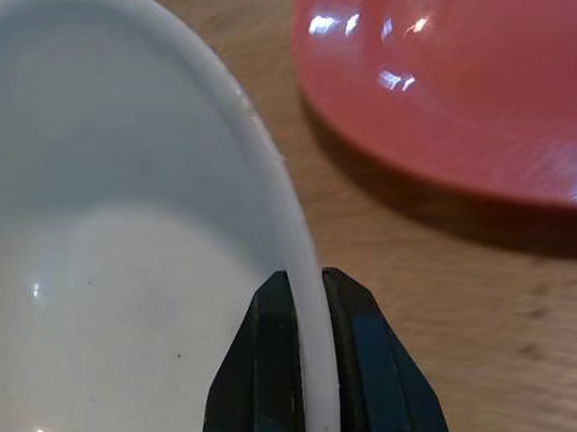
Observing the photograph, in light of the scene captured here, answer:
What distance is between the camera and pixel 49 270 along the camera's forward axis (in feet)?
0.473

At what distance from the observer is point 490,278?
4.95 inches

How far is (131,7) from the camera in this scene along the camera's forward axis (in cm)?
8.3

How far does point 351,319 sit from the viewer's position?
0.076m

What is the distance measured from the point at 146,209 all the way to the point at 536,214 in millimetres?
101

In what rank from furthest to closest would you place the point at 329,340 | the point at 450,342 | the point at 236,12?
the point at 236,12, the point at 450,342, the point at 329,340

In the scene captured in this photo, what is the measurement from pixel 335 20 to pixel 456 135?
73 mm

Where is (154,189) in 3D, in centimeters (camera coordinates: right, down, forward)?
(-3.5, -0.7, 12.8)

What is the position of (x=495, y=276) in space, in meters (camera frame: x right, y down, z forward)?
(0.051, 0.015, 0.126)

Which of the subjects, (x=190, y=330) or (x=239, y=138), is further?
(x=190, y=330)

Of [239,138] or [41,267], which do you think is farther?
[41,267]

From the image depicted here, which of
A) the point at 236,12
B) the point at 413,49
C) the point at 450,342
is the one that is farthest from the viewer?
the point at 236,12

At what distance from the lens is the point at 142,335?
0.432 ft

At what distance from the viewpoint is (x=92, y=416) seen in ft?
0.436

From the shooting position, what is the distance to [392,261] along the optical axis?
0.138 m

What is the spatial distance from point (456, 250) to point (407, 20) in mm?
94

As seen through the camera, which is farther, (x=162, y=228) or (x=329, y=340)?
(x=162, y=228)

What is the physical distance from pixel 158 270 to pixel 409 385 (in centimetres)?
8.1

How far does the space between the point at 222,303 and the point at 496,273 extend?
0.223ft

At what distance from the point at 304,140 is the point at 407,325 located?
75 mm

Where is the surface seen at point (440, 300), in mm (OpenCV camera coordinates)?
(38, 22, 128)

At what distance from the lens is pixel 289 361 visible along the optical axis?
0.072m

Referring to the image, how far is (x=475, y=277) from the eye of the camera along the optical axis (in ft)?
0.418
